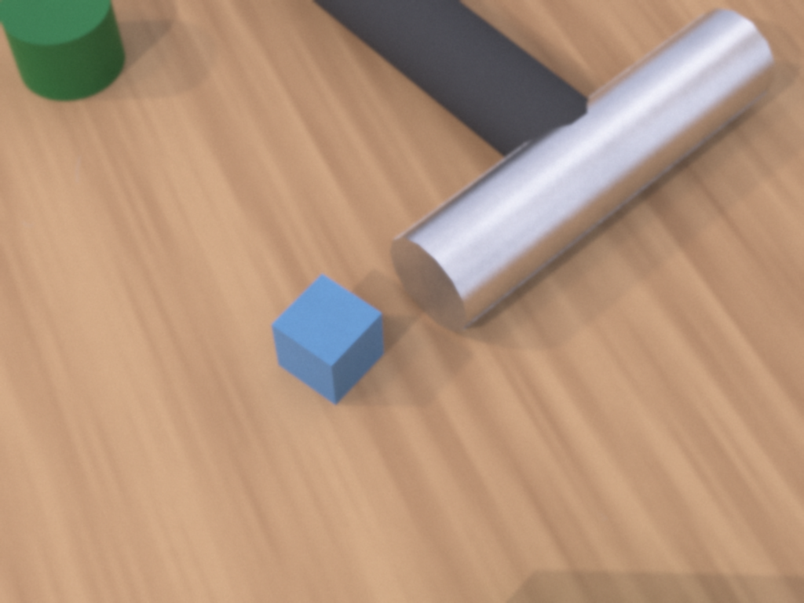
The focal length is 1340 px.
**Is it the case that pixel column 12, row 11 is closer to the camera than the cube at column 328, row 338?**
Nope

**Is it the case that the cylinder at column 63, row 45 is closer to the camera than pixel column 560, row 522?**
Nope

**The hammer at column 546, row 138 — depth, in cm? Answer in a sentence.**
Along the camera's viewing axis, the hammer at column 546, row 138 is 32.6 centimetres out.

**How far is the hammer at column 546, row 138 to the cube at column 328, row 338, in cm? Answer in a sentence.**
Measured point to point, the hammer at column 546, row 138 and the cube at column 328, row 338 are 7.4 centimetres apart.

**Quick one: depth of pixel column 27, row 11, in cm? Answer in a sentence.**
The scene depth at pixel column 27, row 11 is 35.6 centimetres.

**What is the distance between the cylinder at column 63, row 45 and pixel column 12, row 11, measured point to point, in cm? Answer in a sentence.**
Measured point to point, the cylinder at column 63, row 45 and pixel column 12, row 11 are 1.9 centimetres apart.

